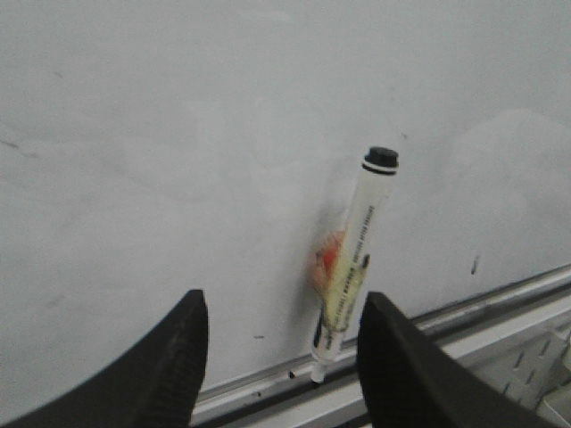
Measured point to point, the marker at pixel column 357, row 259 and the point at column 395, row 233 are 4.9 centimetres apart.
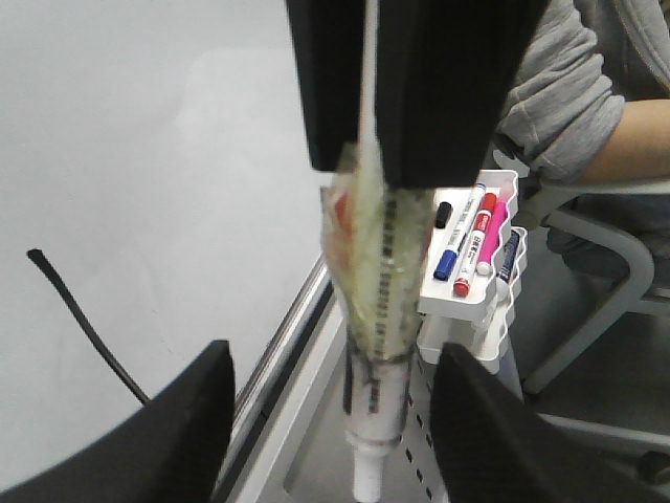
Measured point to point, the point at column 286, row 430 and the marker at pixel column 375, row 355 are 25.2 centimetres apart.
